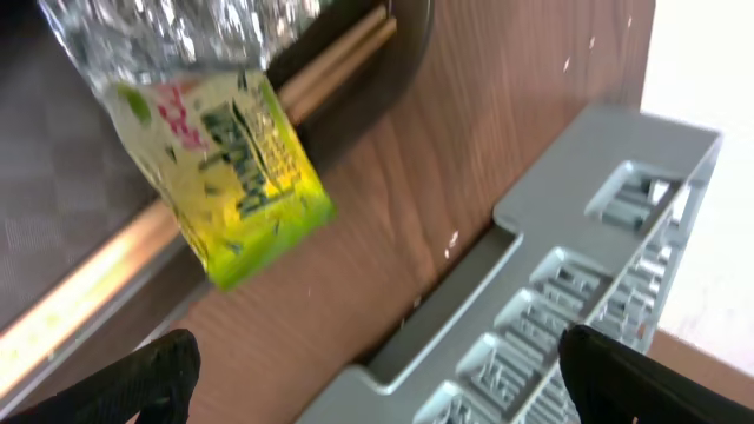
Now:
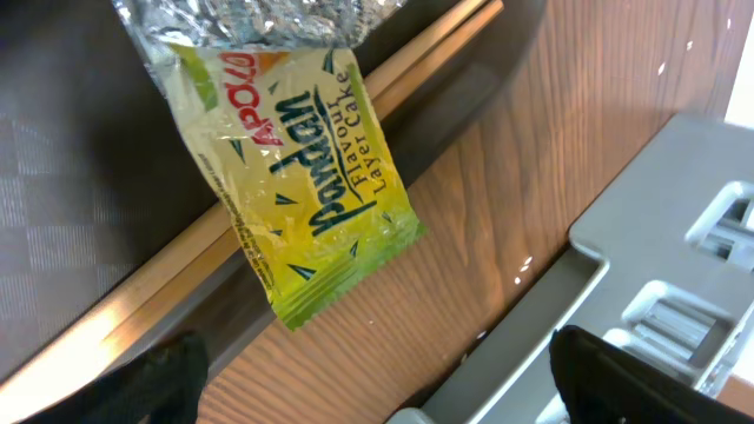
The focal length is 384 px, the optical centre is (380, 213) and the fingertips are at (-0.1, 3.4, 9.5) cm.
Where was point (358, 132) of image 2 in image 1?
[274, 134]
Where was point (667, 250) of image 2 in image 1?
[570, 221]
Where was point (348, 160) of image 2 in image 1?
[266, 156]
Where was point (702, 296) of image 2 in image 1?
[594, 258]
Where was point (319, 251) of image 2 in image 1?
[246, 231]
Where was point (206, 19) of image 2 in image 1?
[139, 53]
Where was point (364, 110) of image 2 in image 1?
[277, 115]
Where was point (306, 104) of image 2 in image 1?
[227, 114]
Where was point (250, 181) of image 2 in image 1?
[182, 178]
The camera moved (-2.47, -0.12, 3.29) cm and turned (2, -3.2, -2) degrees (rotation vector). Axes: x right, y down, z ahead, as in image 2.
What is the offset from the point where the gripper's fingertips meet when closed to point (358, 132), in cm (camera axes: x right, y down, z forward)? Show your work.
In image 1: (274, 134)
Lens distortion: small
Corrected for the turn = (274, 134) rotated by (-2, 3.2, 2) degrees = (300, 146)
Disparity in x = 300 - 358 = -58 px
Pixels from centre = 300 - 380 = -80 px
Depth = (focal length * move right - pixels from centre * move ahead) / disparity = (384 * (-2.47) - (-80) * 3.29) / (-58) = (-948.48 - (-263.2)) / (-58) = -685.28 / (-58) = 11.8 cm
Right of the camera = (x - centre x) * depth / focal length = (358 - 380) * 11.8 / 384 = -0.7 cm
Down from the camera = (y - centre y) * depth / focal length = (132 - 213) * 11.8 / 384 = -2.5 cm
Offset = (right, down, depth) - fingertips = (-0.7, -2.5, 11.8) - (-0.1, 3.4, 9.5) = (-0.6, -5.9, 2.3) cm
If I closed now, would that point be between the fingertips? no
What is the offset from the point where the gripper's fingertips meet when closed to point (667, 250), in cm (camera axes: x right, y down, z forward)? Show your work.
In image 1: (570, 221)
Lens distortion: small
Corrected for the turn = (570, 221) rotated by (-2, 3.2, 2) degrees = (597, 242)
Disparity in x = 597 - 667 = -70 px
Pixels from centre = 597 - 380 = 217 px
Depth = (focal length * move right - pixels from centre * move ahead) / disparity = (384 * (-2.47) - 217 * 3.29) / (-70) = (-948.48 - 713.93) / (-70) = -1662.41 / (-70) = 23.7 cm
Right of the camera ≈ 18.0 cm
Down from the camera ≈ 2.3 cm
Offset = (right, down, depth) - fingertips = (18.0, 2.3, 23.7) - (-0.1, 3.4, 9.5) = (18.1, -1.1, 14.2) cm
If I closed now, would that point be between the fingertips? no
